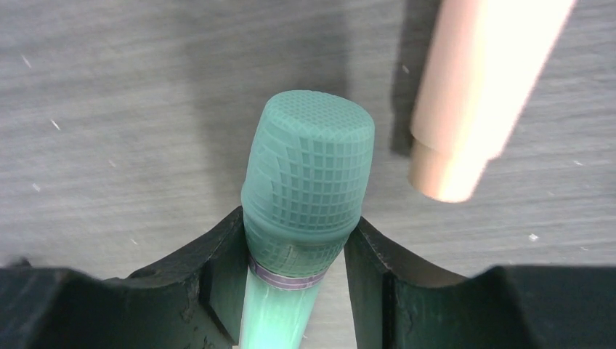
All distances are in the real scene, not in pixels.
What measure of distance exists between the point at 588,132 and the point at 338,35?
4.19 inches

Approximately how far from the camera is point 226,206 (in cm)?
15.6

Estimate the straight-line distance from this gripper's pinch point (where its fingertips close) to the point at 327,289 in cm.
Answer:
5.9

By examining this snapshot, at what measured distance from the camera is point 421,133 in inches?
4.37

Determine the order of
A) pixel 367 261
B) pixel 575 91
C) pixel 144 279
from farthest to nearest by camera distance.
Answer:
1. pixel 575 91
2. pixel 367 261
3. pixel 144 279

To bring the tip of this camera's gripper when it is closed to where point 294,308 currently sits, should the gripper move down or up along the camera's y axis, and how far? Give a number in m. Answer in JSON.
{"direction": "down", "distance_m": 0.037}

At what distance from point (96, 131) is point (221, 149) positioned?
5.6cm

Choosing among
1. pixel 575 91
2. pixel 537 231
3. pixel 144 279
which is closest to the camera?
pixel 144 279

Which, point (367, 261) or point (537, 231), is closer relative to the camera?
point (367, 261)

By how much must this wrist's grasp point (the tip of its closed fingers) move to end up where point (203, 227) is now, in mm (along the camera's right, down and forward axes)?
(-50, 8, 15)

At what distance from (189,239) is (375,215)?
0.099 metres

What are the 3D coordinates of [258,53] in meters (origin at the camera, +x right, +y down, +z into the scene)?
(-0.017, -0.047, 0.117)

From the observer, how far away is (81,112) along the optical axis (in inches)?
5.31

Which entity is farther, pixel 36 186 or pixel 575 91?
pixel 36 186

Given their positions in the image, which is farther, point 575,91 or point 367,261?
point 575,91

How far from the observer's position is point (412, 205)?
0.147 m

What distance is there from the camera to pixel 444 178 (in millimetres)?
114

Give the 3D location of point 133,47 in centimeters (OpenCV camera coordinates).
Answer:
(-6.6, -5.0, 11.9)

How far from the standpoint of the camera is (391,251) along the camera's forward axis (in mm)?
93

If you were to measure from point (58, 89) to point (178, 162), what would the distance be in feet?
0.184

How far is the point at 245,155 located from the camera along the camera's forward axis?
140 mm

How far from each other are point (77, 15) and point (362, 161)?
0.384 feet

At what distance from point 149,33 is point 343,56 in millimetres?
73

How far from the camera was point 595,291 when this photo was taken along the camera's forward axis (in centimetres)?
3.2

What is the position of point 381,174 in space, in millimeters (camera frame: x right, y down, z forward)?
(34, -2, 140)

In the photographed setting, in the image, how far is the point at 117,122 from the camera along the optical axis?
0.136 meters

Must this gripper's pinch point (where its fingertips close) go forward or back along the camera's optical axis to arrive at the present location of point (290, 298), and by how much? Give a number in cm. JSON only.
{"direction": "back", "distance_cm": 2.2}
